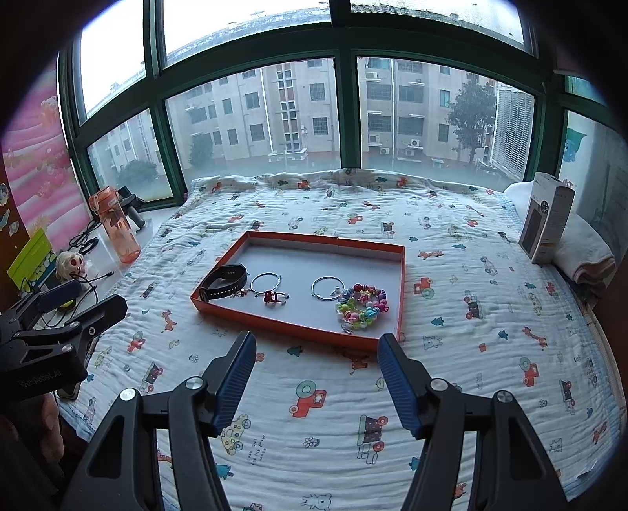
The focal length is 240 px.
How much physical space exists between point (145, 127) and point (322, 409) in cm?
101.1

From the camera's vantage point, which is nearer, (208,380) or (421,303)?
(208,380)

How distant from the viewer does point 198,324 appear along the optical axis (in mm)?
335

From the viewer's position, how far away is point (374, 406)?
0.744 feet

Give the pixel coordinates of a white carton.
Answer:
[548,218]

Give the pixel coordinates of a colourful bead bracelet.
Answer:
(361, 306)

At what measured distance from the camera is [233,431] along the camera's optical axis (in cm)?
21.2

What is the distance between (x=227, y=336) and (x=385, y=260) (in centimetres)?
28.6

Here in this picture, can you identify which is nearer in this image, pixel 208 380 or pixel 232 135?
pixel 208 380

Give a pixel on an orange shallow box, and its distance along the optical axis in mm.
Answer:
[291, 324], 289 mm

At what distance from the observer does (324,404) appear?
0.24 m

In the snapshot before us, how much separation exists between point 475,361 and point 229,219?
590 millimetres

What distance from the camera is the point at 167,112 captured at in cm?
57.7

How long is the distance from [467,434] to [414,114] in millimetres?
706

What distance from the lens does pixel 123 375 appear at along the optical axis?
25.8 centimetres

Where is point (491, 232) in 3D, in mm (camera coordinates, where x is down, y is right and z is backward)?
(-90, 407, -444)

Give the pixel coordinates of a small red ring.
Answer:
(270, 298)

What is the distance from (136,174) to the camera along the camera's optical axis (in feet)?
2.47

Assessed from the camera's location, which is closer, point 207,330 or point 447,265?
point 207,330

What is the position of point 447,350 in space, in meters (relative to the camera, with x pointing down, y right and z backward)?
(0.100, 0.169, -0.266)

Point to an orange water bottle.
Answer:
[117, 228]

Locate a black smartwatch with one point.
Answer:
(224, 282)

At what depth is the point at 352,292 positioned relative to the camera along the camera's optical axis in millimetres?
344
